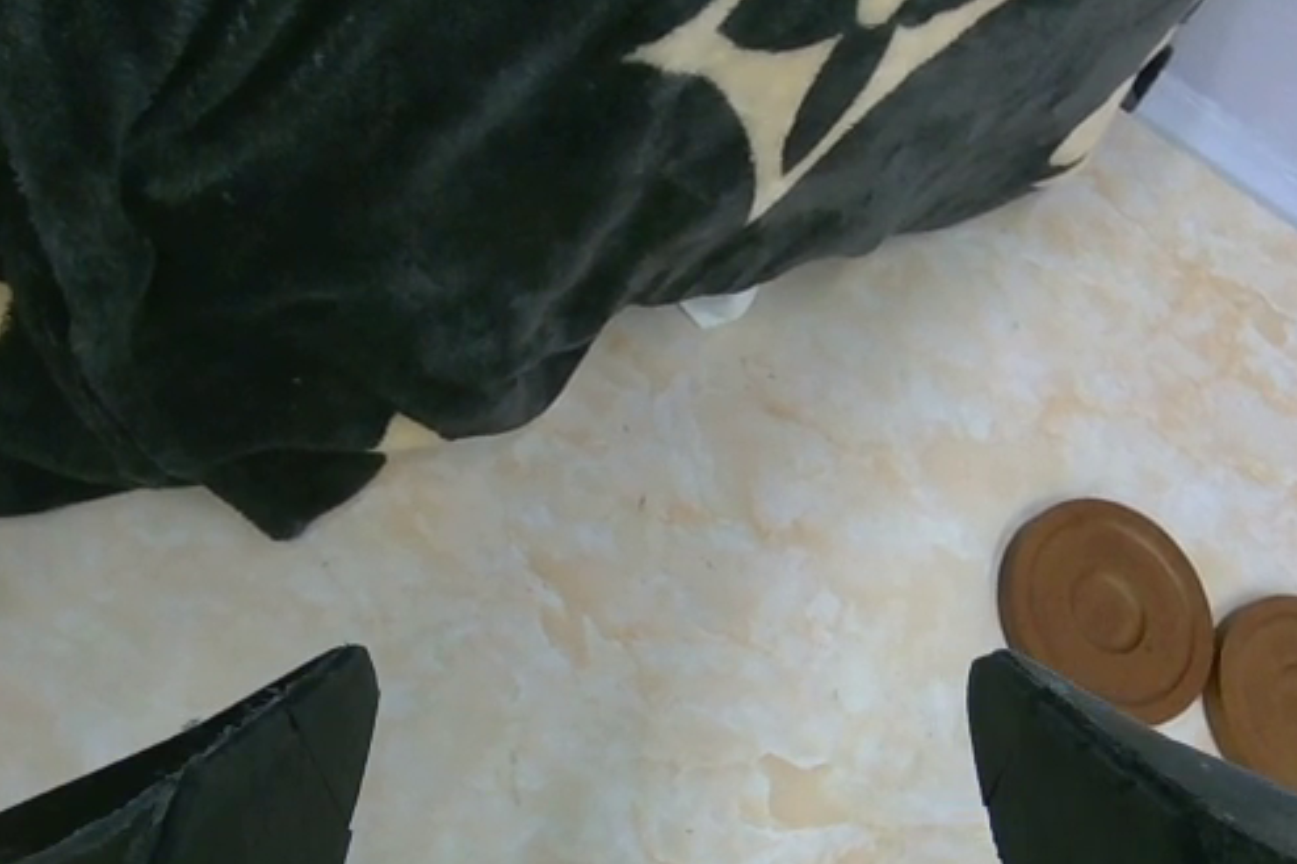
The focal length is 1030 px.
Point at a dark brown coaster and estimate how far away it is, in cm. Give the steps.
Location: (1101, 594)
Edges: (1013, 545), (1211, 658)
Size in the image = sqrt((1211 - 1013)^2 + (658 - 545)^2) = 228 px
Physical size: about 10.8 cm
Depth = focal length * physical size / size in the image = 1030 * 10.8 / 228 = 48.8 cm
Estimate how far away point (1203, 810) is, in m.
0.087
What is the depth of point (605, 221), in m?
0.282
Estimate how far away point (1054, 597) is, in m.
0.463
